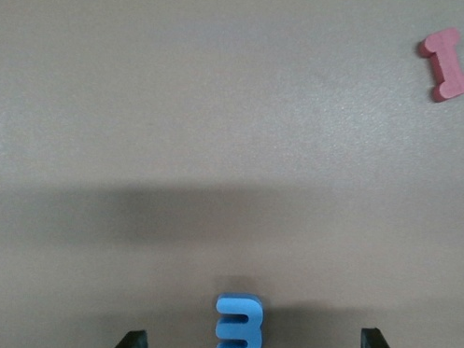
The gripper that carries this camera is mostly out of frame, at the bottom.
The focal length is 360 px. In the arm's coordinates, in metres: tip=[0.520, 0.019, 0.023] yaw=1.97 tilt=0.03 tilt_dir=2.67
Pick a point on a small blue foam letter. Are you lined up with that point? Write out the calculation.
Small blue foam letter: pixel (238, 327)
Going straight down, the gripper lands at: (257, 317)
Gap right in the picture: about -0.010 m
Gap up in the picture: about -0.006 m
Picture right, in the arm's axes = (cos(yaw), sin(yaw)) = (cos(1.97), sin(1.97)) = (-0.389, 0.921)
Picture up, in the arm's axes = (-sin(yaw), cos(yaw)) = (-0.921, -0.389)
Move = gap right * picture right + gap up * picture up = -0.010 * (-0.389, 0.921) + (-0.006) * (-0.921, -0.389) = (0.009, -0.007) m
New position = tip + move = (0.520, 0.019) + (0.009, -0.007) = (0.529, 0.012) m
Distance to move = sqrt(0.009^2 + (-0.007)^2) = 0.011 m
Lined up (within 0.02 m)? 0.011 < 0.02, so yes
